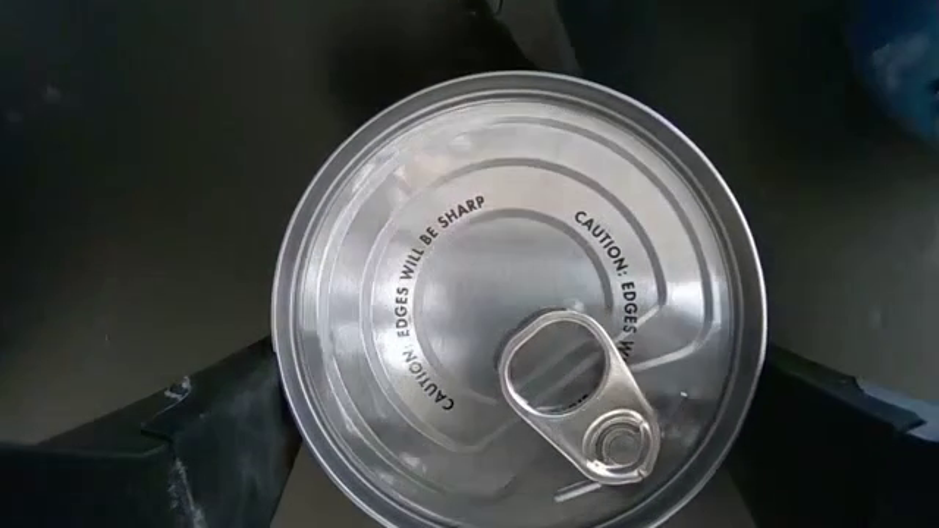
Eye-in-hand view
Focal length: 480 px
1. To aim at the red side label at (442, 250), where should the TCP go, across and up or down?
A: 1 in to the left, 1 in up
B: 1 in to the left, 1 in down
A
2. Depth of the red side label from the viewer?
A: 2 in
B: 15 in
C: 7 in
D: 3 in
D
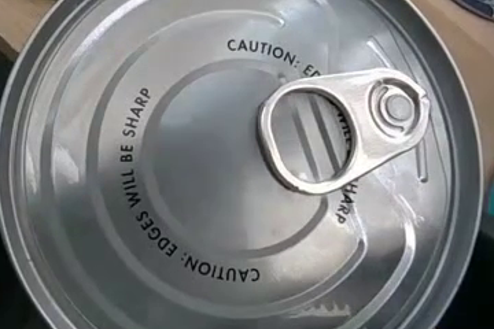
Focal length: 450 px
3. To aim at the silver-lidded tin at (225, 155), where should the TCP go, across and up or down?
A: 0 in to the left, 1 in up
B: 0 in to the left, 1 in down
A
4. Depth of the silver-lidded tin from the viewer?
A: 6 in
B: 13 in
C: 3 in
C
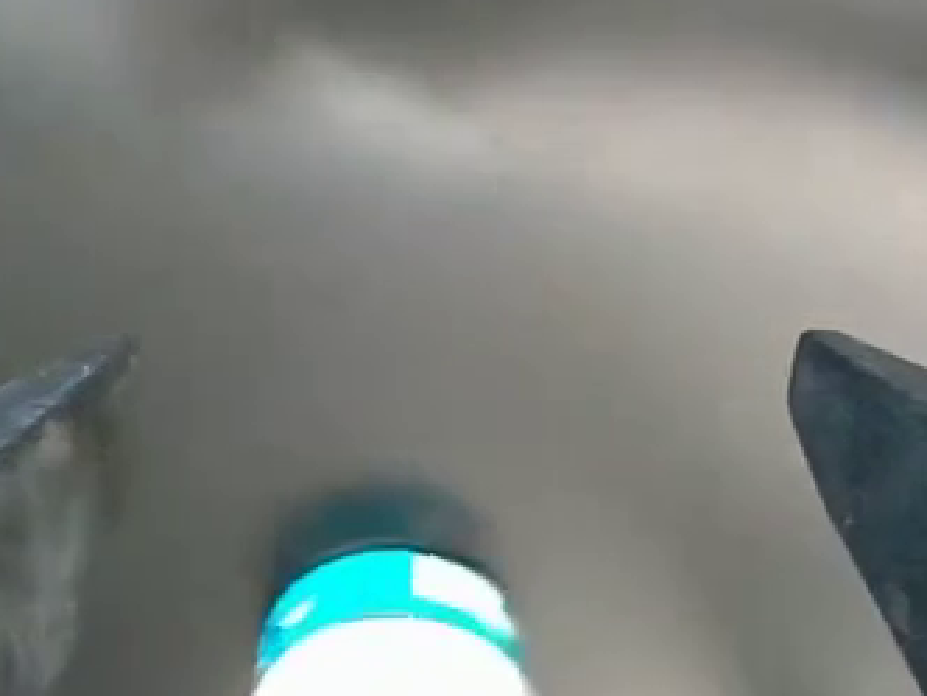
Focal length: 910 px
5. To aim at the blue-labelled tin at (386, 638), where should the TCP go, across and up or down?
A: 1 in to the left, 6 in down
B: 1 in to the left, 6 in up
A
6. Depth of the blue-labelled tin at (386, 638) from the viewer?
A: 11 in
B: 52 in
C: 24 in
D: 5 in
A
